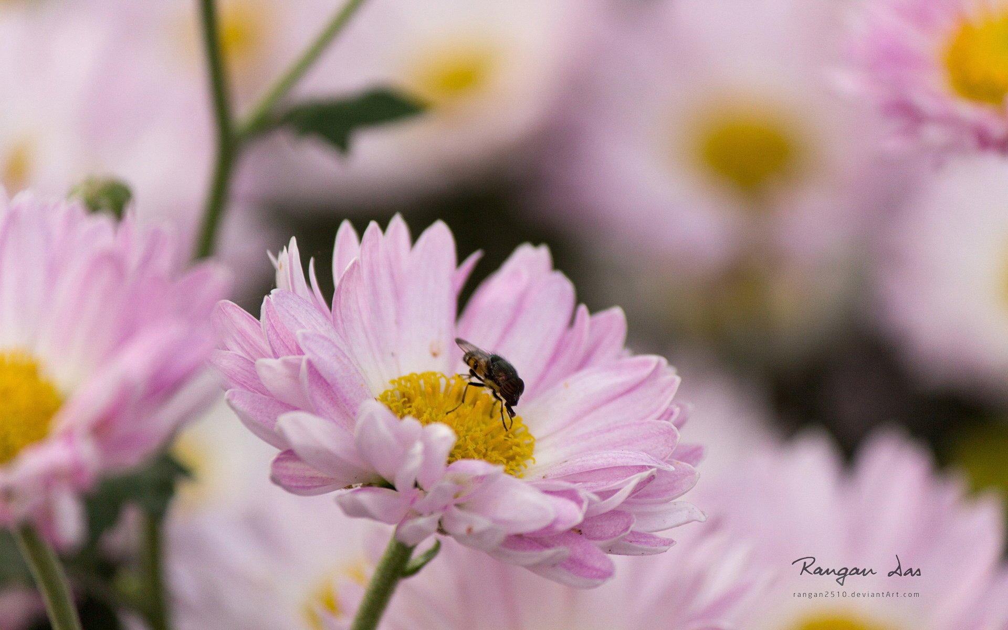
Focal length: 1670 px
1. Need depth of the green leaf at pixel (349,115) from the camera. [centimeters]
20.3 centimeters
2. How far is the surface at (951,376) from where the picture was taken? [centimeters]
29.5 centimeters
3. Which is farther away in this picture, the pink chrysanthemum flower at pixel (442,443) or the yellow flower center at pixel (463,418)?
the yellow flower center
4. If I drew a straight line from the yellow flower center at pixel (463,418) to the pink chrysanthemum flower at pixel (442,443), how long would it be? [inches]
0.9 inches
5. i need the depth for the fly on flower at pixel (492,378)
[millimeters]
149 millimeters
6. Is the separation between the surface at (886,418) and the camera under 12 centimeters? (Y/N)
N
